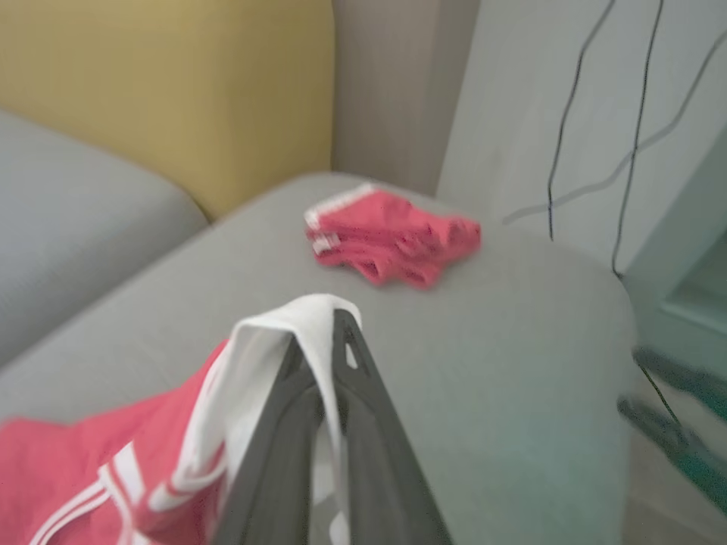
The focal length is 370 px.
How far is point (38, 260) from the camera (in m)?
0.48
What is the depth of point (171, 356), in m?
0.33
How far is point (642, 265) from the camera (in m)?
0.81
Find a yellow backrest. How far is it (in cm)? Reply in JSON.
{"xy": [183, 82], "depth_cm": 55.8}
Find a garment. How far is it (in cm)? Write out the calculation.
Position in the image: (372, 233)
Endpoints: (306, 210), (450, 262)
Span in pixels = √((450 − 306)² + (262 − 210)²) = 153 px
Physical span ≈ 17.2 cm
Distance = focal length × physical span / span in pixels = 370 × 17.2 / 153 = 41.6 cm
